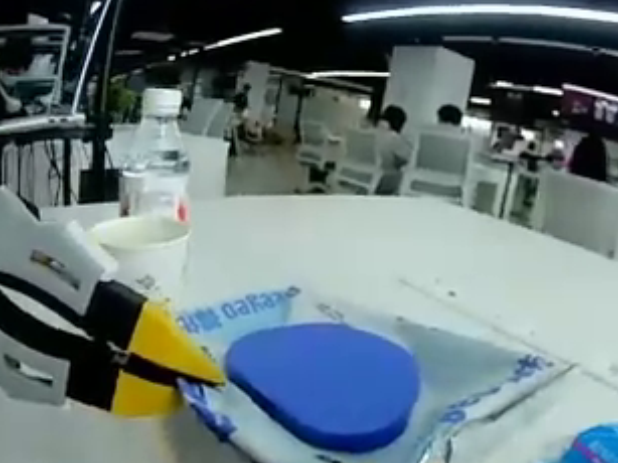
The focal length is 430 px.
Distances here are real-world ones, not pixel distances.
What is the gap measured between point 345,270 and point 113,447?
13.72 inches

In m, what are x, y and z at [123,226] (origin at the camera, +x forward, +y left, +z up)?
(0.301, 0.140, 0.007)

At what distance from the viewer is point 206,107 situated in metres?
2.837

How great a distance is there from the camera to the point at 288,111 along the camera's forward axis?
5.273 metres

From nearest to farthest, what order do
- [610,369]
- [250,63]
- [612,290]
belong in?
[610,369] → [612,290] → [250,63]

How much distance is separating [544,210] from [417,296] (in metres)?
2.313

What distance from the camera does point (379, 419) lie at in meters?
0.155

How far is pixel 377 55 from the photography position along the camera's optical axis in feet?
17.102

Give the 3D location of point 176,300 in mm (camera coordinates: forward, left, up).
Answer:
(275, 90, -44)

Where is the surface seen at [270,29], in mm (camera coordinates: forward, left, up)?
(5080, 583, 2602)

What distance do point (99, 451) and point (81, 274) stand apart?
0.100 m

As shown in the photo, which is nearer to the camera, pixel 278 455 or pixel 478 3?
pixel 278 455

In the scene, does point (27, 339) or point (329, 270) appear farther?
point (329, 270)

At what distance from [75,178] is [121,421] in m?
1.706

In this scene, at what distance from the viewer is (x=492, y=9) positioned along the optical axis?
12.226ft

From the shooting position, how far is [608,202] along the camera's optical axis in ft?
6.516

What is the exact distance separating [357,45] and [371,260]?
524.2 centimetres

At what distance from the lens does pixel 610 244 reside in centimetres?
196.2

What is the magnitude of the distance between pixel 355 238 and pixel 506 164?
3.327 meters

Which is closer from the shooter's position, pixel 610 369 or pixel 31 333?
pixel 31 333

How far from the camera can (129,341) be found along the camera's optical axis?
0.172 meters

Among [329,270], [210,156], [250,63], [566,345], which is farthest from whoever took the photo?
[250,63]

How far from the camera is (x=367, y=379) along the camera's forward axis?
182 mm
